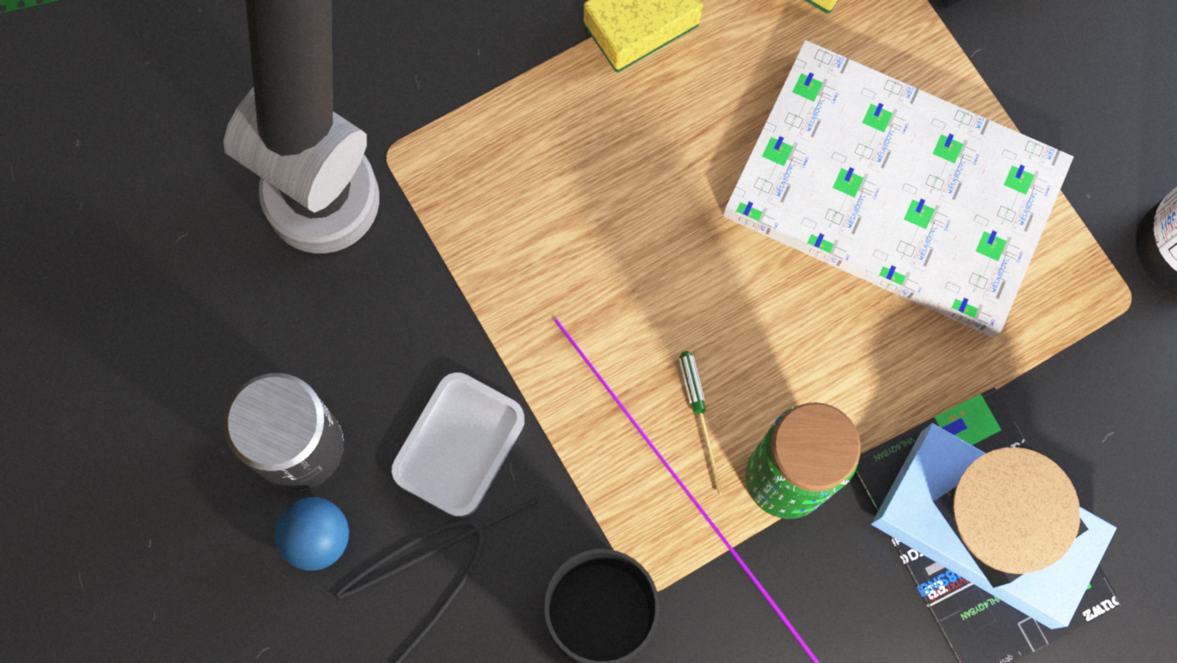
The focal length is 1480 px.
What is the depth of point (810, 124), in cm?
125.7
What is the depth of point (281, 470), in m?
1.10
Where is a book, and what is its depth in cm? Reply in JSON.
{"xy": [899, 188], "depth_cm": 124.4}
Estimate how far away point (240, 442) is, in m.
1.09
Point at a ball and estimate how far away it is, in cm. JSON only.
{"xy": [311, 533], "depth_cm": 113.1}
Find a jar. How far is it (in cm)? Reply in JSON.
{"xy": [803, 460], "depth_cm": 105.2}
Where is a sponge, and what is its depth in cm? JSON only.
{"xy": [638, 26], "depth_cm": 125.8}
